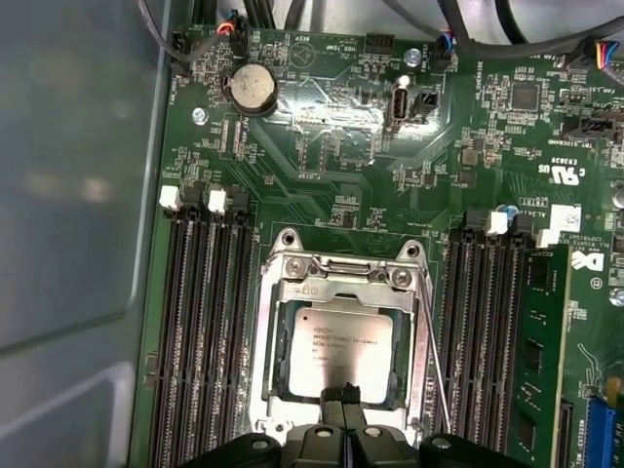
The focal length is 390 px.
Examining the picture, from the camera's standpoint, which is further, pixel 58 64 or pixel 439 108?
pixel 439 108

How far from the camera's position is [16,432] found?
11.1 cm

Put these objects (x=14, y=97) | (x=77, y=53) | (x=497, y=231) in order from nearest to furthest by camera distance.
1. (x=14, y=97)
2. (x=77, y=53)
3. (x=497, y=231)

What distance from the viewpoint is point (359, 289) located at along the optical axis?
0.543 ft

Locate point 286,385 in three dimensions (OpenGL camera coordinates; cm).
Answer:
(-1.1, -6.3, -16.8)

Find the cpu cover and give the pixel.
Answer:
[340,285]

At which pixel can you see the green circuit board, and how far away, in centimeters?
(340, 166), 17.4 centimeters

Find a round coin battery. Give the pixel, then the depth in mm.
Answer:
[251,89], 170 mm

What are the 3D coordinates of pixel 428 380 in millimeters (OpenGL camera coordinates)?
(52, -62, -169)

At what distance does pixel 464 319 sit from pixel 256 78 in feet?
0.458

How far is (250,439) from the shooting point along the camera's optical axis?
10.4 cm

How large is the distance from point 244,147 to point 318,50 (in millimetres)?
56

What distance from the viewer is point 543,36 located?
186 millimetres

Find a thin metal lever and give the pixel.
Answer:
(437, 370)

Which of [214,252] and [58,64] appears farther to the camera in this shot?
[214,252]

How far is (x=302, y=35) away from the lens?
17.6 cm

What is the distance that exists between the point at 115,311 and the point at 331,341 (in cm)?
9.0

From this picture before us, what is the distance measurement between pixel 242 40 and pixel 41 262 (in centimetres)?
12.0

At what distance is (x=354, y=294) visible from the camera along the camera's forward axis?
0.166 meters

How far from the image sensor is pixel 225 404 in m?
0.172

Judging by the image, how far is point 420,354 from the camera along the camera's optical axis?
0.169 metres
